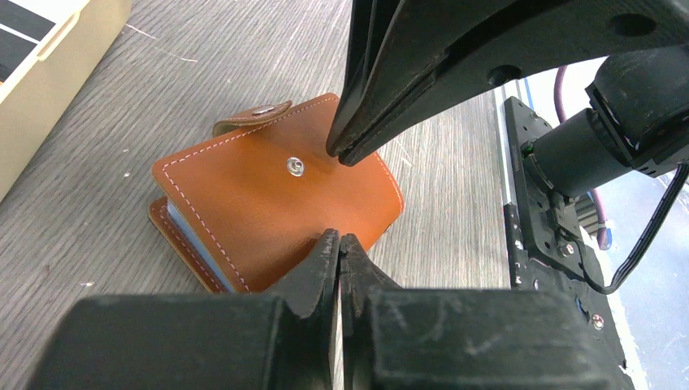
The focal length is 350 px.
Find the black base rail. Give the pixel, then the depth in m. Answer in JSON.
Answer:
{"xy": [535, 202], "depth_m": 0.287}

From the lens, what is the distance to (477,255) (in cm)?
23.2

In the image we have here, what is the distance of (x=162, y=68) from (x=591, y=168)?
1.011 ft

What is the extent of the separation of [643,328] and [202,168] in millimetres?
373

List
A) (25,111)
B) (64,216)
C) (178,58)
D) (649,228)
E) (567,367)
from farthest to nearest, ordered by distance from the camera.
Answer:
(649,228) → (178,58) → (64,216) → (25,111) → (567,367)

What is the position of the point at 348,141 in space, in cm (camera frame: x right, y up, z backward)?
(0.2, 2.2, -14.2)

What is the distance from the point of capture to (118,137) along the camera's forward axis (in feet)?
0.475

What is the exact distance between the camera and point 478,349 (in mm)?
31

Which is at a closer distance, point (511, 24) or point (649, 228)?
point (511, 24)

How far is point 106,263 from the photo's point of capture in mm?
122

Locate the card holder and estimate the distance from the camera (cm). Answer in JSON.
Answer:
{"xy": [268, 202], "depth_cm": 13.7}

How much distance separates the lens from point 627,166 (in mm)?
266

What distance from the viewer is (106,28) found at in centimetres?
14.1

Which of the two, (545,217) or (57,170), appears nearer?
(57,170)

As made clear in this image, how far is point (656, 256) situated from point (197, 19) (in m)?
0.509

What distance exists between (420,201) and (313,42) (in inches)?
5.33

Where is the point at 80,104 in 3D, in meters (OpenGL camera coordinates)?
(-0.109, 0.038, -0.143)

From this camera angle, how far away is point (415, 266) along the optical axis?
198mm

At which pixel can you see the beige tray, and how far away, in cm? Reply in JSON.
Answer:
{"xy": [57, 77], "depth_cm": 11.4}

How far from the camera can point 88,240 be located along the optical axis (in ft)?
0.400
